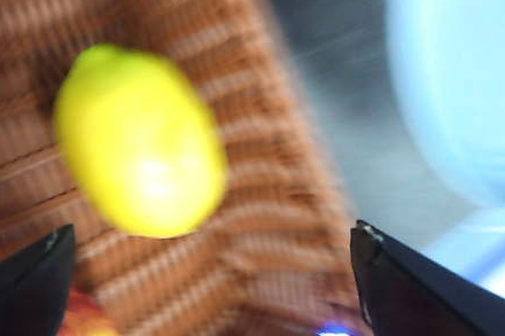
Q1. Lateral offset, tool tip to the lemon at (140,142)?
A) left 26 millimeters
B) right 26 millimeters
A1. A

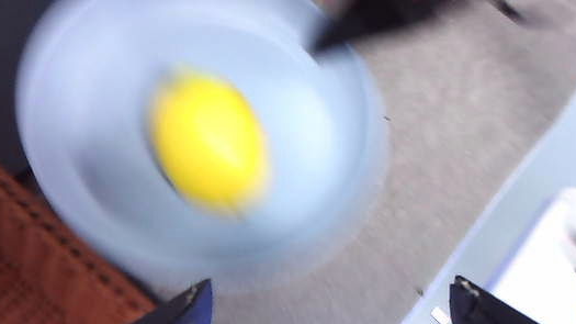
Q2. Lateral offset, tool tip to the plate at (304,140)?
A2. Left 19 millimeters

